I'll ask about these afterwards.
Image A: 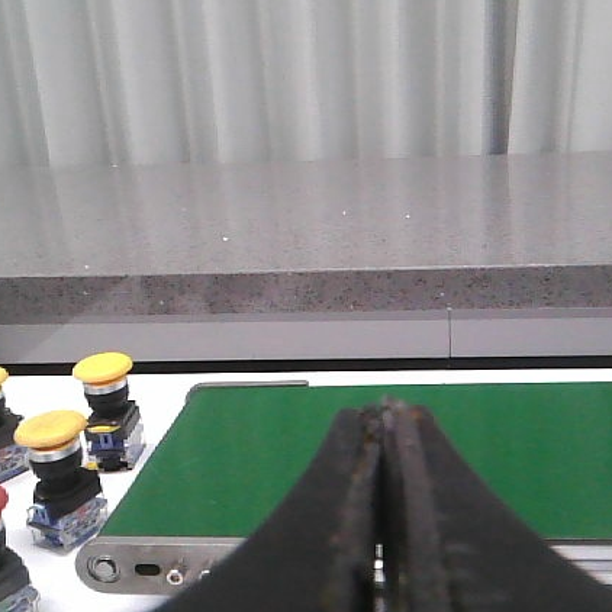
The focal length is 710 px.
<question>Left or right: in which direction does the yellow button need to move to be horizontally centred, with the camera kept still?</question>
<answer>Right</answer>
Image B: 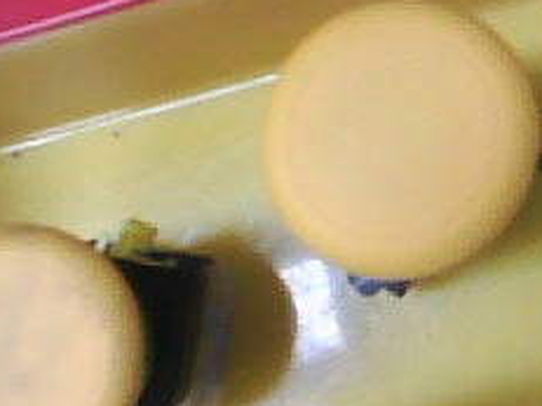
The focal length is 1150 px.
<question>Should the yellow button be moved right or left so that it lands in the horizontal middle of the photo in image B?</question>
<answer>Left</answer>
